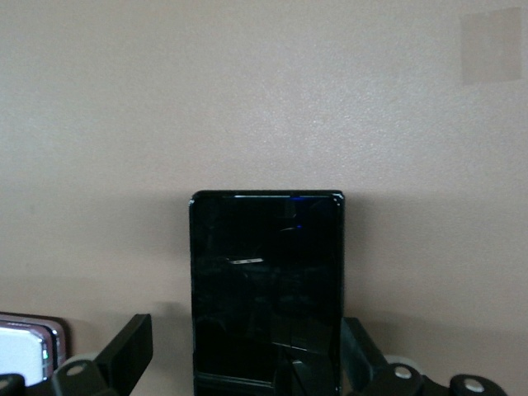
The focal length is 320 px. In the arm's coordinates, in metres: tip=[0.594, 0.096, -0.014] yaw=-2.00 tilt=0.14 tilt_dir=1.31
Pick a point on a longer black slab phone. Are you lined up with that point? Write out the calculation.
Longer black slab phone: at (266, 289)
Going straight down, the gripper lands at: (246, 322)
Error right in the picture ≈ 0.014 m
Error up in the picture ≈ 0.026 m
Picture right, in the arm's axes = (cos(yaw), sin(yaw)) = (cos(-2.00), sin(-2.00)) = (-0.416, -0.909)
Picture up, in the arm's axes = (-sin(yaw), cos(yaw)) = (0.909, -0.416)
Move = error right · picture right + error up · picture up = 0.014 · (-0.416, -0.909) + 0.026 · (0.909, -0.416) = (0.018, -0.024) m
Target = tip + move = (0.594, 0.096) + (0.018, -0.024) = (0.612, 0.072) m
Distance to move = √(0.018² + (-0.024)²) = 0.030 m
Lined up (within 0.02 m)? 0.030 ≥ 0.02, so no
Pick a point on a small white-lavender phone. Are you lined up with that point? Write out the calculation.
Small white-lavender phone: at (29, 349)
Going straight down, the gripper lands at: (246, 322)
Error right in the picture ≈ -0.109 m
Error up in the picture ≈ -0.011 m
Picture right, in the arm's axes = (cos(yaw), sin(yaw)) = (cos(-2.00), sin(-2.00)) = (-0.416, -0.909)
Picture up, in the arm's axes = (-sin(yaw), cos(yaw)) = (0.909, -0.416)
Move = error right · picture right + error up · picture up = -0.109 · (-0.416, -0.909) + (-0.011) · (0.909, -0.416) = (0.035, 0.104) m
Target = tip + move = (0.594, 0.096) + (0.035, 0.104) = (0.629, 0.200) m
Distance to move = √(0.035² + 0.104²) = 0.110 m
Lined up (within 0.02 m)? 0.110 ≥ 0.02, so no
